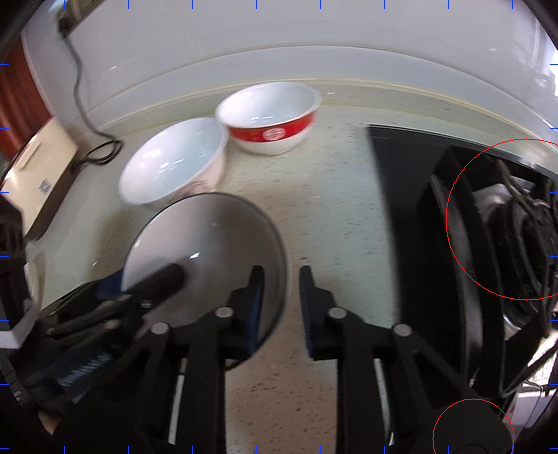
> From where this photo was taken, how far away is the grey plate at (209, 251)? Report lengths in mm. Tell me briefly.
144 mm.
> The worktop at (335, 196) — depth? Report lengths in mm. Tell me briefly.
Roughly 184 mm.
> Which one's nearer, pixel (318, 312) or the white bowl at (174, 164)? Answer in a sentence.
Pixel (318, 312) is in front.
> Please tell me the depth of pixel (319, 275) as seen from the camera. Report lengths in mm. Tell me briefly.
Around 149 mm.
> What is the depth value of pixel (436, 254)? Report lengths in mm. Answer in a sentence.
It's 139 mm away.
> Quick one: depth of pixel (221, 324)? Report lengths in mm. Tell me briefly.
67 mm or so.
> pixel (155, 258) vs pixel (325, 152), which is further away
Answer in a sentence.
Pixel (325, 152) is the more distant one.
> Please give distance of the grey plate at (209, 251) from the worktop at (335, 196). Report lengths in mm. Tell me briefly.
Roughly 114 mm in a straight line.
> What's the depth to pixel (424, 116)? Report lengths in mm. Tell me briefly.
233 mm or so.
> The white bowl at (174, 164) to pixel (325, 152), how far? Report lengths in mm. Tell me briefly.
~160 mm
